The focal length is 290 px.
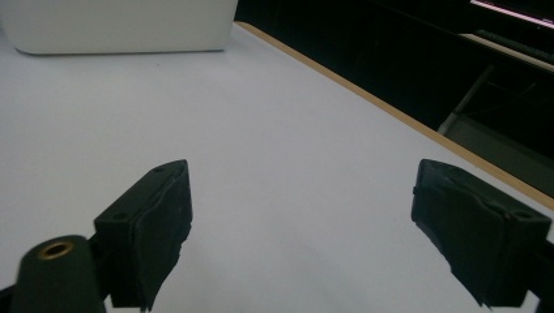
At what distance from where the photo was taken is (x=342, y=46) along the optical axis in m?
1.53

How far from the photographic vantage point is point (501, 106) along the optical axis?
1466 mm

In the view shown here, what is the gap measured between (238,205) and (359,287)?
0.10 m

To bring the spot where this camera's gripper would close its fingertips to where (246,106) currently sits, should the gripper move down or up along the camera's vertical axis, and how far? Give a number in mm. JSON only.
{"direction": "up", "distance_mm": 66}

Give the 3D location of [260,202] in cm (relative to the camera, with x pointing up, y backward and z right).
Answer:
(-3.6, -22.3, -1.2)

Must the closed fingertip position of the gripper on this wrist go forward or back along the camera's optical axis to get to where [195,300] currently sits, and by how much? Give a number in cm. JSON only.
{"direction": "forward", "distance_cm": 4.1}

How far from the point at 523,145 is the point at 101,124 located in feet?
5.91

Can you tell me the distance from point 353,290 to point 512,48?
142.0 centimetres

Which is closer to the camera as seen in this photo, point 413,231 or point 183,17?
point 413,231

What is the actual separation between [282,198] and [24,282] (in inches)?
7.45

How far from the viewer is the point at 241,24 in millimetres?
678

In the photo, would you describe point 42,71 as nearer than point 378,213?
No

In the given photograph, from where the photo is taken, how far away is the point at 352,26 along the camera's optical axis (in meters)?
1.46

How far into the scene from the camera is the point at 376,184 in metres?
0.28

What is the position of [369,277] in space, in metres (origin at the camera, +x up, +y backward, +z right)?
(-0.083, -0.194, 0.064)

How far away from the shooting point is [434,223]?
0.286 feet

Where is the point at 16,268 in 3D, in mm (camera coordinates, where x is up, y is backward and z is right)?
(-54, -136, -125)

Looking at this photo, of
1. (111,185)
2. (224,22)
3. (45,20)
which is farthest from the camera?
(224,22)

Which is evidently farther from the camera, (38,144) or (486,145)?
(486,145)

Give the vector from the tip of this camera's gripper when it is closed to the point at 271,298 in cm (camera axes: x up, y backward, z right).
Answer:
(-7.6, -5.3, -1.2)

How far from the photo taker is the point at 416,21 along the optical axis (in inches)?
39.66

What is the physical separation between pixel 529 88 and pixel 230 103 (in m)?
1.69

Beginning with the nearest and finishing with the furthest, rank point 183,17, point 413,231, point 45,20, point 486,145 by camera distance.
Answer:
point 413,231
point 45,20
point 183,17
point 486,145

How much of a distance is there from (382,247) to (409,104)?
5.397ft

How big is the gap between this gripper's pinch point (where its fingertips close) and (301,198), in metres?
0.13

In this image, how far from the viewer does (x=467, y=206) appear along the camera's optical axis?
74mm

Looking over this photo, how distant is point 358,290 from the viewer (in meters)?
0.18
